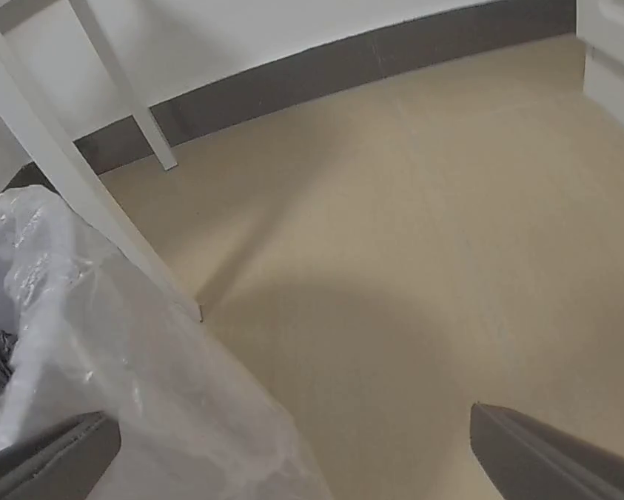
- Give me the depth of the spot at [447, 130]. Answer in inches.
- The depth is 19.6 in.
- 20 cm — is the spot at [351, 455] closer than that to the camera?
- no
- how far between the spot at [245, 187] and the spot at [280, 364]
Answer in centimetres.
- About 29.2 cm apart.
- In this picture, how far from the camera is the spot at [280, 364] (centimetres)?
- About 34.0 cm from the camera.
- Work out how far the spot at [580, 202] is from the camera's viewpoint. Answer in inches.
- About 13.8 in from the camera.
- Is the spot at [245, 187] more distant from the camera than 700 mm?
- no
